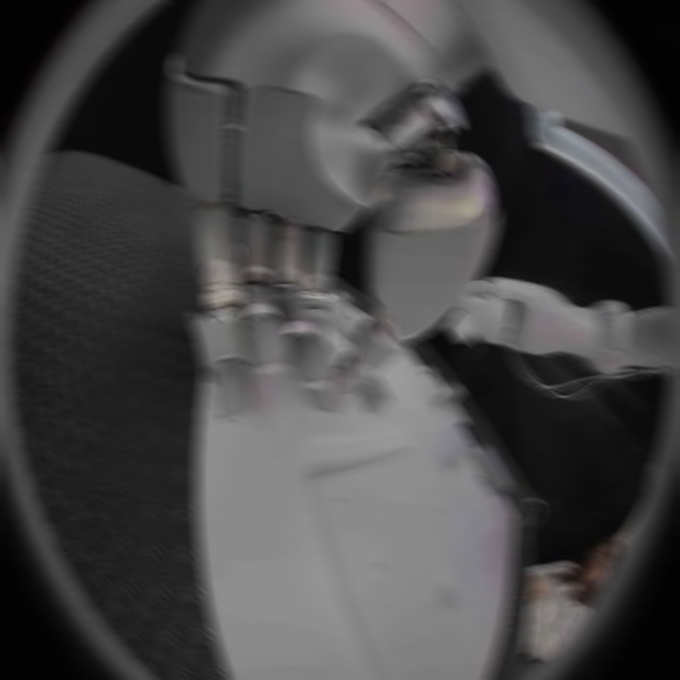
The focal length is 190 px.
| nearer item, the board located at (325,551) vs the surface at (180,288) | The board located at (325,551) |
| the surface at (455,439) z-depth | 22 centimetres |
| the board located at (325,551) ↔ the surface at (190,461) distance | 6 centimetres |
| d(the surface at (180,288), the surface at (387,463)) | 18 centimetres |
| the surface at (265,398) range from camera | 10 centimetres |
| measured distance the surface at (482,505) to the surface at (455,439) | 9 centimetres |
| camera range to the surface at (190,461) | 6 centimetres |
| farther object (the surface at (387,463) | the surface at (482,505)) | The surface at (482,505) |
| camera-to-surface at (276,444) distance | 9 centimetres |
